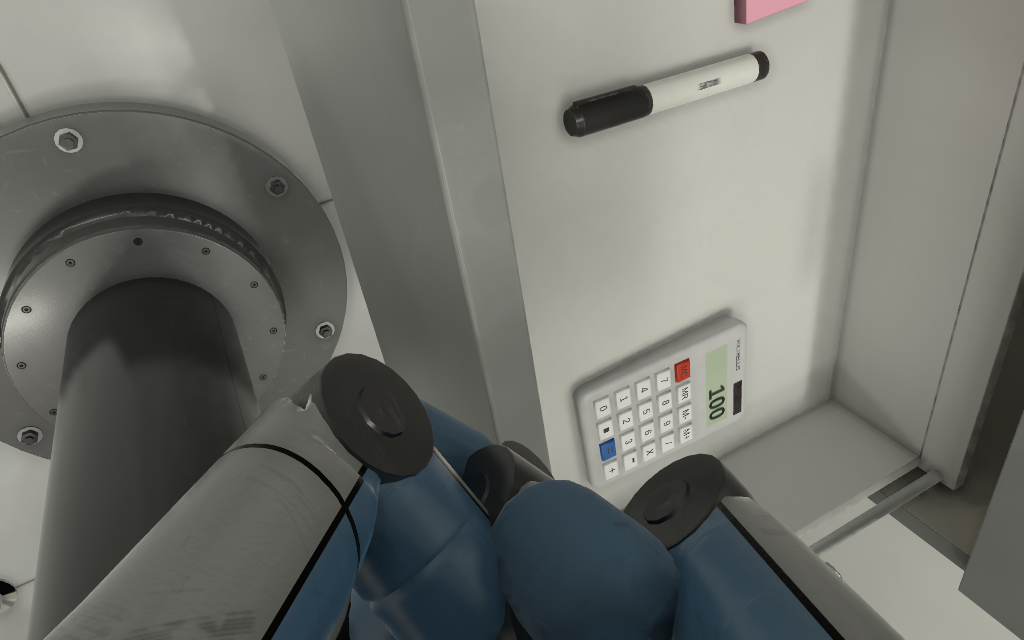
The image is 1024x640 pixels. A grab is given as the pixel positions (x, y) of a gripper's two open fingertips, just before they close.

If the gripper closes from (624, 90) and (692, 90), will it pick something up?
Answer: No

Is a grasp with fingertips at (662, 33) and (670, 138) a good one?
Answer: Yes

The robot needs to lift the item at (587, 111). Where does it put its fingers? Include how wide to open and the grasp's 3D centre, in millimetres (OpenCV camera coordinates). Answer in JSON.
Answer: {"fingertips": [[663, 55], [664, 121]], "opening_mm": 38, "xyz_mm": [88, -134, 394]}

